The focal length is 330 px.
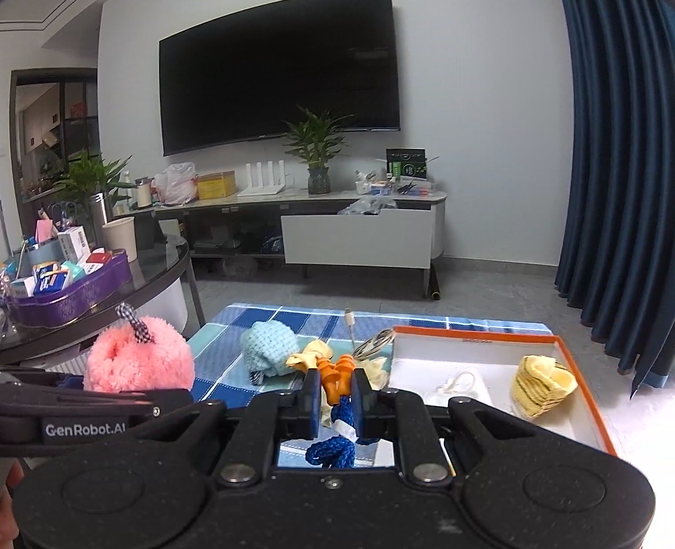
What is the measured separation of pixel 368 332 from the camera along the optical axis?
44.5 cm

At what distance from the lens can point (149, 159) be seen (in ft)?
5.443

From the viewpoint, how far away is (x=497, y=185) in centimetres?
137.0

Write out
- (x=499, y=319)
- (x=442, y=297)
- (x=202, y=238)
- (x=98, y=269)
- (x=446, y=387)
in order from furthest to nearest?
(x=202, y=238)
(x=442, y=297)
(x=499, y=319)
(x=98, y=269)
(x=446, y=387)

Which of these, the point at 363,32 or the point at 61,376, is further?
the point at 363,32

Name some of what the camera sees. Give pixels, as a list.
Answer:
- orange-and-yellow toy (334, 372)
- white cable (375, 345)
- blue cord (331, 450)

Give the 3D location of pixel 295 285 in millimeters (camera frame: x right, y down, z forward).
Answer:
(-193, 48, 1506)

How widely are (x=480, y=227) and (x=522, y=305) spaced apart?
1.435 ft

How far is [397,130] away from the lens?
134.9 cm

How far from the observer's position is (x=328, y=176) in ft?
4.510

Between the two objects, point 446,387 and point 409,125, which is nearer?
point 446,387

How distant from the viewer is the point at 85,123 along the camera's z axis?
7.567ft

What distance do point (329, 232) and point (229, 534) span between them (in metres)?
1.196

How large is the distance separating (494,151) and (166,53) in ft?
5.818

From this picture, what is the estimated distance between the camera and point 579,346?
3.039 ft

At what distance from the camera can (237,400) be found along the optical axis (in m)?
0.334

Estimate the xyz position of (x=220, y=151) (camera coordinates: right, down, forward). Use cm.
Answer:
(-60.6, -65.4, 156.4)

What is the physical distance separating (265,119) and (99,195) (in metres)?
0.976
